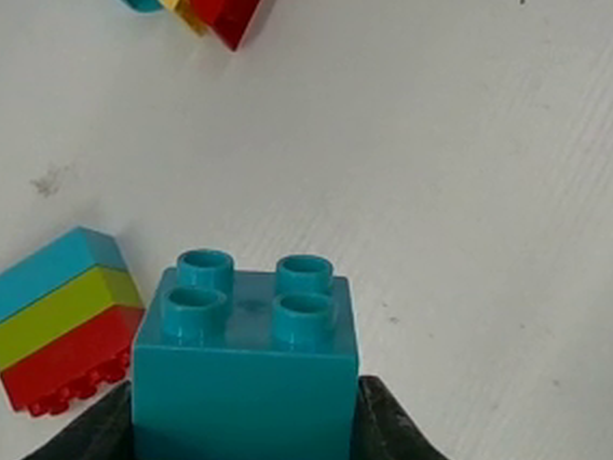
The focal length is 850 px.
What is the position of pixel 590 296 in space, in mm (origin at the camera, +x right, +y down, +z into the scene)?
(111, 27, 333)

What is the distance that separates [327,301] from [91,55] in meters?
0.32

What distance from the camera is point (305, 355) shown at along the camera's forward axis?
0.11 meters

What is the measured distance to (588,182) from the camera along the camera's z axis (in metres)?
0.34

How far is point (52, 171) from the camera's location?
1.319 feet

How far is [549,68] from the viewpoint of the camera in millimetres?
352

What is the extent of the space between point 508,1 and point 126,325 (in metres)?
0.21

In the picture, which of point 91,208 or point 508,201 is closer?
point 508,201

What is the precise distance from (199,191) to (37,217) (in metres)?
0.08

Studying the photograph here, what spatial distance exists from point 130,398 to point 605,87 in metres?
0.27

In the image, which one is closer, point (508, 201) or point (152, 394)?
point (152, 394)

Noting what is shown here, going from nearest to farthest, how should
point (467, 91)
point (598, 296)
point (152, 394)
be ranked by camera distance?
point (152, 394), point (598, 296), point (467, 91)

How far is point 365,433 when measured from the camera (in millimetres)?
114

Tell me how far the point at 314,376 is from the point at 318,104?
27.0 cm

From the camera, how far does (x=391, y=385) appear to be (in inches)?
13.64

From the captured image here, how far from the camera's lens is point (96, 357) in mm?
347

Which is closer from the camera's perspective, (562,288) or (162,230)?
(562,288)

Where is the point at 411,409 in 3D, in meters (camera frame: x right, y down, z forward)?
(0.043, 0.074, 0.343)

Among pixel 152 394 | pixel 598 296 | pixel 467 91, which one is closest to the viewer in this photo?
pixel 152 394

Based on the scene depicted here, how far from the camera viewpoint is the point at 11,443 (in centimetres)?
38.5

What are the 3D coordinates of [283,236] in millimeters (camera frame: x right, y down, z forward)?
(-10, 3, 368)

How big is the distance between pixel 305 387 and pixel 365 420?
1.1cm

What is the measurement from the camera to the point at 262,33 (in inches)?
15.22
